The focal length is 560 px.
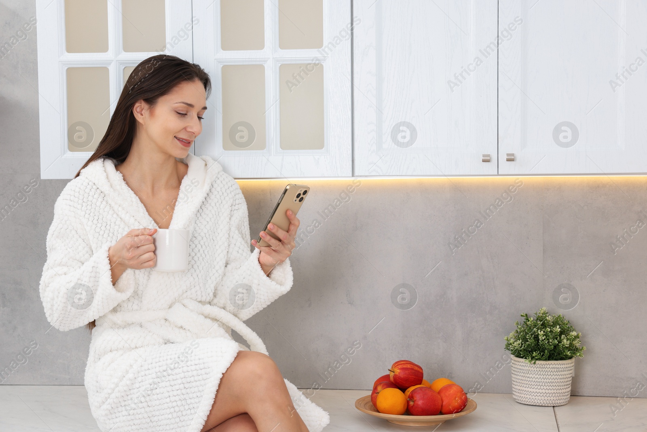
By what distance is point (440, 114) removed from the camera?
1442 mm

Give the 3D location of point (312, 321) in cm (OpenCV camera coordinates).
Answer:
(-4, 33, 177)

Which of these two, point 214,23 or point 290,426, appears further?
point 214,23

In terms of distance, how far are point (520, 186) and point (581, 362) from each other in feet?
1.84

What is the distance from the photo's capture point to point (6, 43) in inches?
71.7

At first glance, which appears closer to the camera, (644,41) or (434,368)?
(644,41)

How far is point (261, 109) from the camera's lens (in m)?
1.49

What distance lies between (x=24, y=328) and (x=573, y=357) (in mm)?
1717

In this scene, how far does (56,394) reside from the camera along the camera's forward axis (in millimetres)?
1762

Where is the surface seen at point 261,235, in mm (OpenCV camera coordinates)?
(-151, 46, 1360)

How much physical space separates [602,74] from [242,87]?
912mm

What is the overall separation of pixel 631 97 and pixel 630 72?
0.06 metres

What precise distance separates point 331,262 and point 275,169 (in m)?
0.41

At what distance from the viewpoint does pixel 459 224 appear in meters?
1.71

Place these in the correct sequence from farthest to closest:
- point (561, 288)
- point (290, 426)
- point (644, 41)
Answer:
1. point (561, 288)
2. point (644, 41)
3. point (290, 426)

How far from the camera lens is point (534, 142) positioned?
141 cm

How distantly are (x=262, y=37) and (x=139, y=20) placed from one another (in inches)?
13.3

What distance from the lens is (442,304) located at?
5.67 feet

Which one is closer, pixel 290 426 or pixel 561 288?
pixel 290 426

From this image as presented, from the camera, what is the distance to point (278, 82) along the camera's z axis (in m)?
1.48

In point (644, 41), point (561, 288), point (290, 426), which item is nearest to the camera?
point (290, 426)

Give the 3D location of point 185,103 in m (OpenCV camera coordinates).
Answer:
(-0.35, -0.28, 1.41)

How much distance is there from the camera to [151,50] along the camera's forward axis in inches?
59.1
